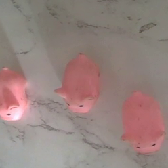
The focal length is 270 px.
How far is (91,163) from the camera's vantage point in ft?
0.77

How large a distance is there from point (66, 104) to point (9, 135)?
0.225 ft

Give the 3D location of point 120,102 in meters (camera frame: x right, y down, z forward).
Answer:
(0.031, 0.016, 0.227)

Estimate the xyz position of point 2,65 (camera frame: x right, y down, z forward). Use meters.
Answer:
(-0.082, -0.019, 0.267)

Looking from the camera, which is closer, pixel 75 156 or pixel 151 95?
pixel 151 95

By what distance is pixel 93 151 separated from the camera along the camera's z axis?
23.4 cm

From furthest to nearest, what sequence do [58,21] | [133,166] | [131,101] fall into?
[58,21] → [133,166] → [131,101]

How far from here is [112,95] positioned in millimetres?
230

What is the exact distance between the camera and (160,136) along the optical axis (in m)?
0.19

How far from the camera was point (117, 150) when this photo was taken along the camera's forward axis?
0.746ft

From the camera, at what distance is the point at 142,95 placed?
202 millimetres

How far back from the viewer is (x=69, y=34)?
24.4 cm

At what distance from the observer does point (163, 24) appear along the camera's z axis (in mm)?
217

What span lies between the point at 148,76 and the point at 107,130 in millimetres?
58

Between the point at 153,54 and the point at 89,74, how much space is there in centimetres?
5.6

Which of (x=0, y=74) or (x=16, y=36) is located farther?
(x=16, y=36)

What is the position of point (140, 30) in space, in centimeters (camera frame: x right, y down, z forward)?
(4.7, -4.5, 22.3)

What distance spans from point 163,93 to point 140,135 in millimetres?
43

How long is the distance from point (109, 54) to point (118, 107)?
47mm

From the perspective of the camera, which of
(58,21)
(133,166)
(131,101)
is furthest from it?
(58,21)

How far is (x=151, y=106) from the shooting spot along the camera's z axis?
0.652 feet

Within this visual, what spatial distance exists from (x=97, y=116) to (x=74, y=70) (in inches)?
1.88

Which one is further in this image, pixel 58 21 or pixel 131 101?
pixel 58 21
